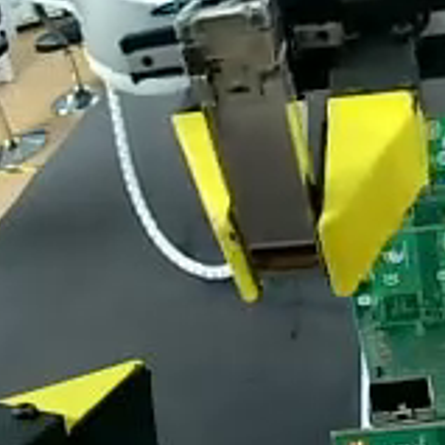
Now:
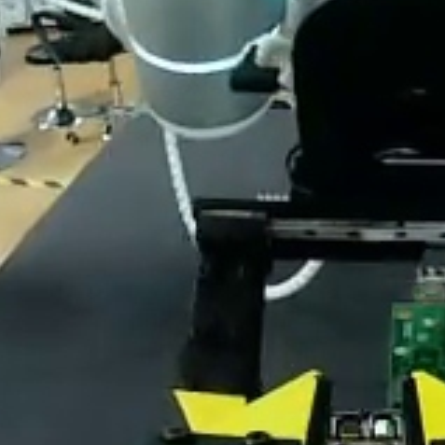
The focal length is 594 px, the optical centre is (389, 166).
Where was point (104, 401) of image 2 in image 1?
[103, 313]
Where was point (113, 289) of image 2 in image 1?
[113, 211]
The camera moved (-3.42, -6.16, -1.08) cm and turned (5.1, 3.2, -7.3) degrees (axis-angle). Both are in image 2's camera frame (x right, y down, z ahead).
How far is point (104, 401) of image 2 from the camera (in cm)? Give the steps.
Same point in image 1: (103, 313)
Lens distortion: too large to triangulate
Depth ≈ 37.4 cm
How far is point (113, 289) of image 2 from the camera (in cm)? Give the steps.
Same point in image 1: (113, 211)
Lens distortion: too large to triangulate
Depth ≈ 48.8 cm
